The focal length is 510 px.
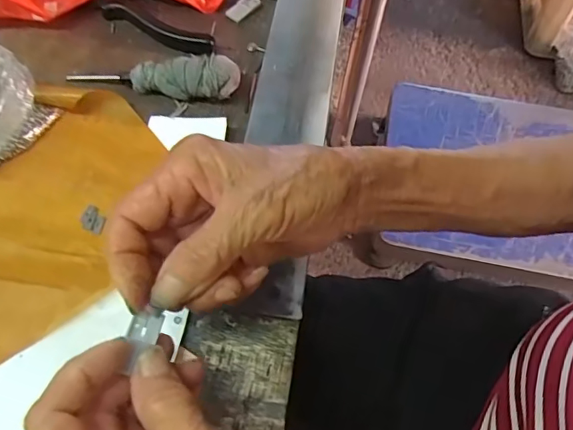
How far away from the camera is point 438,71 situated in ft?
4.587

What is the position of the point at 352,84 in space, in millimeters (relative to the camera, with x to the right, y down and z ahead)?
(119, -235, 917)

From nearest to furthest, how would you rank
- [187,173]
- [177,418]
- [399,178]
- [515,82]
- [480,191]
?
1. [177,418]
2. [187,173]
3. [399,178]
4. [480,191]
5. [515,82]

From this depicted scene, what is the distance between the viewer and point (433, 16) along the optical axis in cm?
159.8

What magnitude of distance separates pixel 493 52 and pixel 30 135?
138.6 centimetres

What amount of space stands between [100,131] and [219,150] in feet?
0.502

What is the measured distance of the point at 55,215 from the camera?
30.8 centimetres

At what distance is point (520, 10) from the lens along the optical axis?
1.570m

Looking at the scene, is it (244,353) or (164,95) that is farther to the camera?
(164,95)

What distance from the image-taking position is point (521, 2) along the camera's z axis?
5.183 feet

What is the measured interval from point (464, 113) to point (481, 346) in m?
0.836

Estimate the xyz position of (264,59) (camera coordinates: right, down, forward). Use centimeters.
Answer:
(-1.6, -11.4, 37.4)

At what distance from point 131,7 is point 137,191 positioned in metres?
0.239

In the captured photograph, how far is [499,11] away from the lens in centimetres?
158.4

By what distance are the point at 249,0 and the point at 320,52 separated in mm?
81

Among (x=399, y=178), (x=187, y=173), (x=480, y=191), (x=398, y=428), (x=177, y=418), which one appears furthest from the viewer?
(x=398, y=428)

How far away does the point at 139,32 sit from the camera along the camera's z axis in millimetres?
398

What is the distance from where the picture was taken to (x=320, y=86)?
370mm

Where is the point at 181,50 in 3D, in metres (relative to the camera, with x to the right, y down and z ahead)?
(-0.079, -0.124, 0.386)

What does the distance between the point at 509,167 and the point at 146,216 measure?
20.0 cm

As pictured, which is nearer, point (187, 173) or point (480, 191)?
point (187, 173)

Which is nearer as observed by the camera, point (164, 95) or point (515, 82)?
point (164, 95)

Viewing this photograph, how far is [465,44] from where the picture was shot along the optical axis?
1.440 meters
